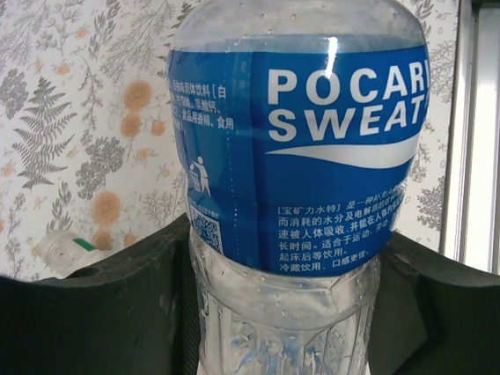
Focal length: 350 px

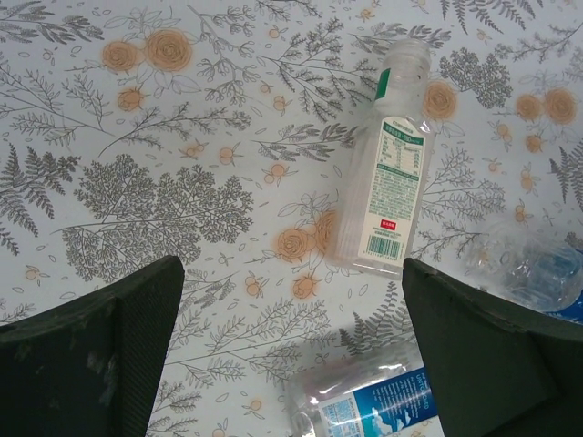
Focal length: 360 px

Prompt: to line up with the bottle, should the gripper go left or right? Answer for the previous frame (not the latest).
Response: Left.

